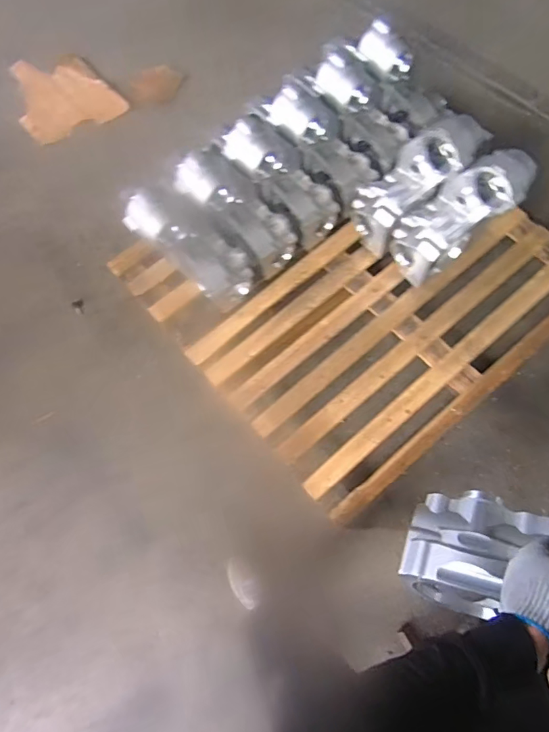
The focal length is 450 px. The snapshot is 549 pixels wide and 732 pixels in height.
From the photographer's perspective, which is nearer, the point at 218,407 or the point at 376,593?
the point at 376,593

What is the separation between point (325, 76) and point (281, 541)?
1.29m

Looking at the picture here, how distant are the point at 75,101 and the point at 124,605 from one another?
1.86 m

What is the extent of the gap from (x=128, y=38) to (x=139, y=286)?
117.7 centimetres

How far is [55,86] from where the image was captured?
6.086ft

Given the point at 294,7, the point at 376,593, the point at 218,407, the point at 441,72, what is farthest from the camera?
the point at 294,7

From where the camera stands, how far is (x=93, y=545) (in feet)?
4.61

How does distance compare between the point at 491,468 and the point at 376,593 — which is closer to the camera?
the point at 376,593

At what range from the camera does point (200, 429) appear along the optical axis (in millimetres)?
1395

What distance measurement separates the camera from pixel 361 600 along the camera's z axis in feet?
3.65

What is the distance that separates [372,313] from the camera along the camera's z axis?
4.521 ft

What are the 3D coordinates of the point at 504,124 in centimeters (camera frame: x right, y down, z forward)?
(86.4, -90.5, 172.6)

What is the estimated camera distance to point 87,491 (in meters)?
1.45

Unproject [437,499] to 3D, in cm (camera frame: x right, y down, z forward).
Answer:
(27.0, 22.3, 72.9)

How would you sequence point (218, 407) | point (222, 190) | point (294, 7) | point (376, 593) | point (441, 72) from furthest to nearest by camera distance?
point (294, 7)
point (441, 72)
point (218, 407)
point (222, 190)
point (376, 593)

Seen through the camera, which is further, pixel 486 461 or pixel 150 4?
pixel 150 4

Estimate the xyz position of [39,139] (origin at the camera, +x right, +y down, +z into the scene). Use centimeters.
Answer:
(-89.8, -86.2, 180.6)

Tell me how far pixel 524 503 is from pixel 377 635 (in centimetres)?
57.1

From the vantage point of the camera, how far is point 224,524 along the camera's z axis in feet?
4.39

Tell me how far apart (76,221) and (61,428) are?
0.71 meters

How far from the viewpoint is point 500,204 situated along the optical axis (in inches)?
46.25

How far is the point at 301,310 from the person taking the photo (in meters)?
1.40

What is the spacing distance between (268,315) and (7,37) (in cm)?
167.8
